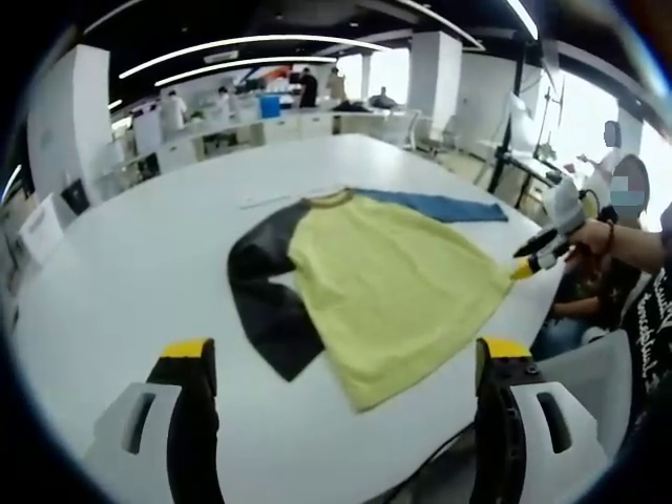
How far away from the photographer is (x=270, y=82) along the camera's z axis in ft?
14.185

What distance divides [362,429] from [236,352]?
6.61 inches

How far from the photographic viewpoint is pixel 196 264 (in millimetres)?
333

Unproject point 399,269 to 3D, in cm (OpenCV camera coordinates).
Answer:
(8.6, 3.2, 34.2)

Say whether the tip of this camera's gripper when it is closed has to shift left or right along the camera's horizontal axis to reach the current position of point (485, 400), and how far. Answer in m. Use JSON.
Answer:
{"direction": "right", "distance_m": 0.060}

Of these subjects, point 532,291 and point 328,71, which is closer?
point 532,291

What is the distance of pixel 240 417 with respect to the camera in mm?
164

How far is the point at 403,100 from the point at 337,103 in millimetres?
2625

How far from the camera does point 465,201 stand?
1.828ft

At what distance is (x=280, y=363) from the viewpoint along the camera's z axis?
0.221m

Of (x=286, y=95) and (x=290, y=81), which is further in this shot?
(x=286, y=95)

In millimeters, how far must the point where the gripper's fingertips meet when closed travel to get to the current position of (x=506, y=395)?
96

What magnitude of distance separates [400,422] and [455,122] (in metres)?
5.100

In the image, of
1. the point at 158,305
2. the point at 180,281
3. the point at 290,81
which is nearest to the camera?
the point at 158,305

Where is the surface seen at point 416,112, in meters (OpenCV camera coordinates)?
(0.862, -1.626, 2.221)

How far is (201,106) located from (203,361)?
6330mm

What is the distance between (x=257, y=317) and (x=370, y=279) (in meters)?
0.167

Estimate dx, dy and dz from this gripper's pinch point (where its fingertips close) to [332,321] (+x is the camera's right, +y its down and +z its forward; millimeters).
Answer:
(-12, 40, 142)

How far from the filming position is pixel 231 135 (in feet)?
11.945

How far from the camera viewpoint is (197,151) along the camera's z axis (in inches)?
73.00

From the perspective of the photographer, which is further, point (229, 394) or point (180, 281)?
point (180, 281)

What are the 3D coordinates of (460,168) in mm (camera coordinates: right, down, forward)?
(1964, -1355, 3244)

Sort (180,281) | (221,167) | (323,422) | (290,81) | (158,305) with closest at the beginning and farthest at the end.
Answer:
(323,422), (158,305), (180,281), (221,167), (290,81)

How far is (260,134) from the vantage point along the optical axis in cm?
208.7

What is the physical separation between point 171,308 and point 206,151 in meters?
4.440

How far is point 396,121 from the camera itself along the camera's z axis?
2366 mm

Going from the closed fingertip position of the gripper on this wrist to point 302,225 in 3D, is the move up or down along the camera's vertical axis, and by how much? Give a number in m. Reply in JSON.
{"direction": "up", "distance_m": 0.095}
